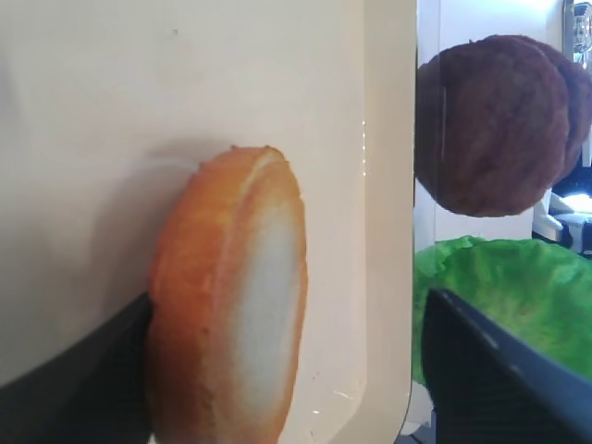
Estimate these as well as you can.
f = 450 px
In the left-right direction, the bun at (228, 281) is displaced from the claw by 17 millimeters to the left.
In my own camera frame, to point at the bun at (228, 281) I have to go up.
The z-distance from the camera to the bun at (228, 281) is 105 millimeters.
